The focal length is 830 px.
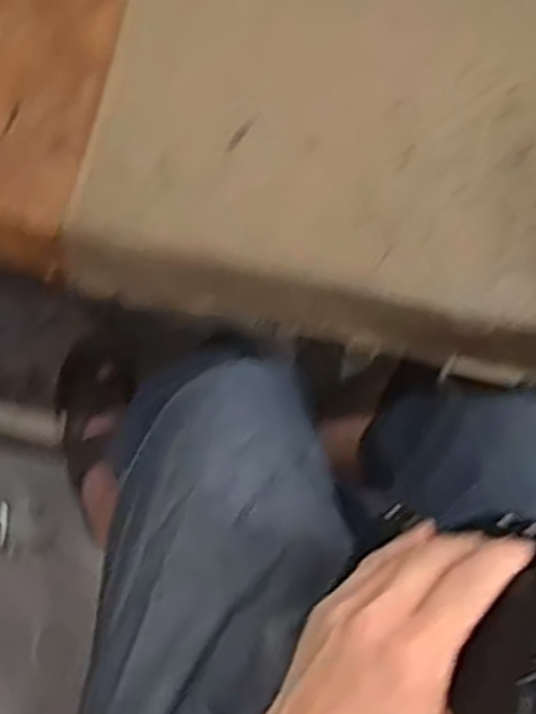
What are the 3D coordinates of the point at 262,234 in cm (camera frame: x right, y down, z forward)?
(-0.4, -7.6, 51.2)

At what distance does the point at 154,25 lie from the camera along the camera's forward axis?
0.553 metres

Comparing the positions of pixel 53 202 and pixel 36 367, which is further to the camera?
pixel 36 367

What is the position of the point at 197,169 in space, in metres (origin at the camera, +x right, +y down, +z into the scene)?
(-0.045, -0.117, 0.514)

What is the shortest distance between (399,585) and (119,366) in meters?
0.680

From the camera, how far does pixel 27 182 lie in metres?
0.496

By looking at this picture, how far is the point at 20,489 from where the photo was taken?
104.3 cm

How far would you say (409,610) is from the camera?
0.354 meters

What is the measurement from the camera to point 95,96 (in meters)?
0.528

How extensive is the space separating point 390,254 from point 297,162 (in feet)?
0.270

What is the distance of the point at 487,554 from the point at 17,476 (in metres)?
0.791

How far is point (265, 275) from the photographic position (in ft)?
1.685

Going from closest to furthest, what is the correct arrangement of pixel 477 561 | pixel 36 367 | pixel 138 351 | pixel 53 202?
pixel 477 561
pixel 53 202
pixel 138 351
pixel 36 367

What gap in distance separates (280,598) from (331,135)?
0.296 meters

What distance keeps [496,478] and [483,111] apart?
0.814 feet

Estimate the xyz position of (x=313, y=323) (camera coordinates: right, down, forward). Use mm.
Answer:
(28, -23, 549)

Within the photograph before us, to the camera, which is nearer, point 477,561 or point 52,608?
point 477,561

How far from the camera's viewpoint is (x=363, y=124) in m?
0.552

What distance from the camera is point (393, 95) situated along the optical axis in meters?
0.561

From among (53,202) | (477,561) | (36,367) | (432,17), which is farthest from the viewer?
(36,367)

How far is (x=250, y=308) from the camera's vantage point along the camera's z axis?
1.793 feet

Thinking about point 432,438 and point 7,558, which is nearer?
point 432,438
